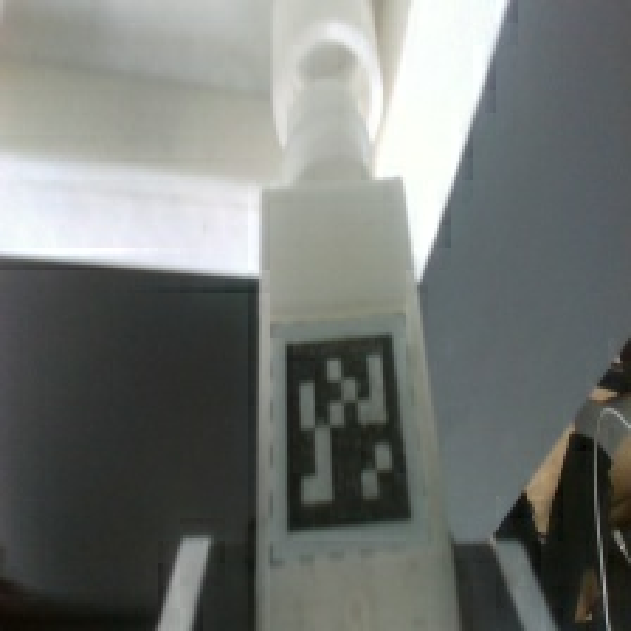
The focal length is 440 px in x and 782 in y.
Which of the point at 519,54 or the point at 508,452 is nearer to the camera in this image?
the point at 519,54

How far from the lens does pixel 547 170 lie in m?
0.191

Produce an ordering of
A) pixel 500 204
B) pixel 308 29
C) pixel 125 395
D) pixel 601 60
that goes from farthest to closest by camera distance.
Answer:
pixel 125 395, pixel 500 204, pixel 601 60, pixel 308 29

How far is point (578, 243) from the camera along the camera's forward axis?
21.4 cm

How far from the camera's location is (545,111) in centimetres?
17.7

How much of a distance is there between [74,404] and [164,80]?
13.7 cm

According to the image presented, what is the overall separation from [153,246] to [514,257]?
0.534ft

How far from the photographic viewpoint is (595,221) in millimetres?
208

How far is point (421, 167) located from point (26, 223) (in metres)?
0.131

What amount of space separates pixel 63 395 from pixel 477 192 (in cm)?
21.5

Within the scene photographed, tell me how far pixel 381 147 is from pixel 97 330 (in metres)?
0.150

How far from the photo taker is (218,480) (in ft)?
0.955

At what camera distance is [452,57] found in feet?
0.429

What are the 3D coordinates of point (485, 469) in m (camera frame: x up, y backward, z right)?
(-0.063, -0.315, 0.117)

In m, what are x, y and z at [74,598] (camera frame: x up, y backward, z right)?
(-0.134, -0.369, -0.203)

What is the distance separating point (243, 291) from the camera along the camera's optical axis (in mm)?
211

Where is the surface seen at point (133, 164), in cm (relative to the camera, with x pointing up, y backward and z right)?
(2.6, -14.3, -6.0)

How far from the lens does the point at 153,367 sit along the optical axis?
0.231 m

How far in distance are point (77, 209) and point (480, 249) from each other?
0.168 meters

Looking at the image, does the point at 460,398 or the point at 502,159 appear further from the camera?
the point at 460,398

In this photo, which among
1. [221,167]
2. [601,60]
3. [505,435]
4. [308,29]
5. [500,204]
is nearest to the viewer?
[308,29]

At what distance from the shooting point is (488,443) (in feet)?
0.976
